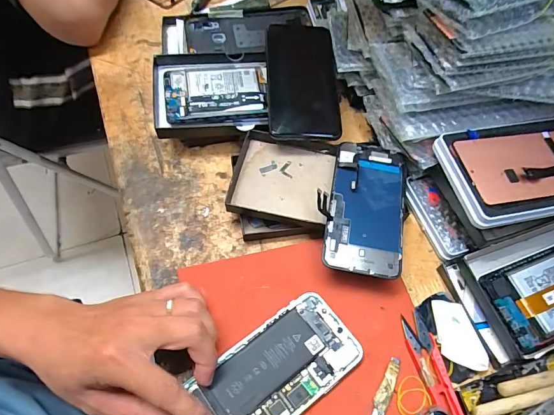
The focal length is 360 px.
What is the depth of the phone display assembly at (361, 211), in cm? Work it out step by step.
Opposite edges: (365, 146), (359, 275)
Physical size ≈ 12.3 cm
Size in pixels = √((365 − 359)² + (275 − 146)²) = 129 px
Distance = focal length × physical size / size in pixels = 360 × 12.3 / 129 = 34.3 cm
